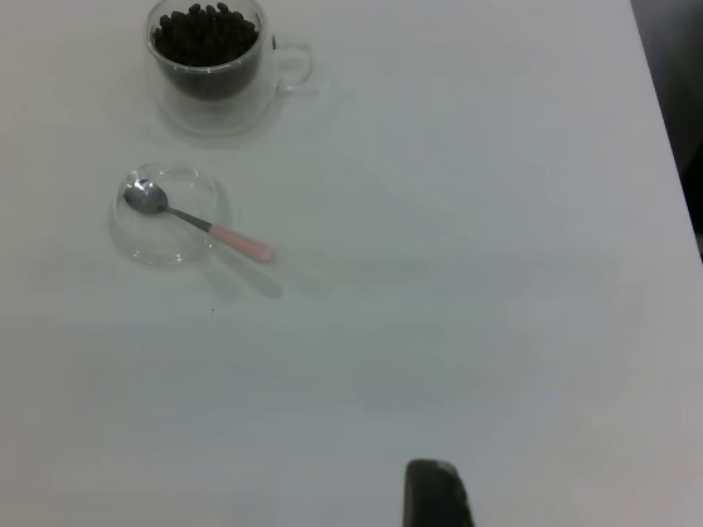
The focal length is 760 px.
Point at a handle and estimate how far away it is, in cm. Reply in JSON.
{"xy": [247, 246], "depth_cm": 53.9}
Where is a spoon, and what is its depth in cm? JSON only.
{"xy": [144, 196], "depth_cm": 56.0}
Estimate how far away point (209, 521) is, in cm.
45.3
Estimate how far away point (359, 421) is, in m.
0.479
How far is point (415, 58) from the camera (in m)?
0.622
